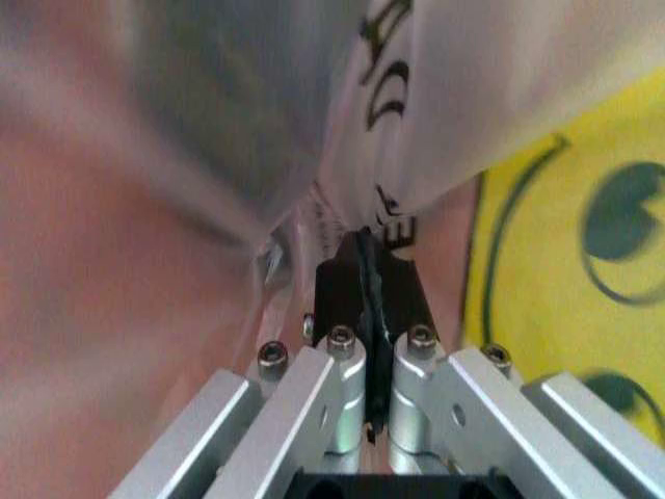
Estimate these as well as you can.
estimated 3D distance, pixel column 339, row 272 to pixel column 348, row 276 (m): 0.003
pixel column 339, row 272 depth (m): 0.112
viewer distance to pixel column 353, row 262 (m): 0.118
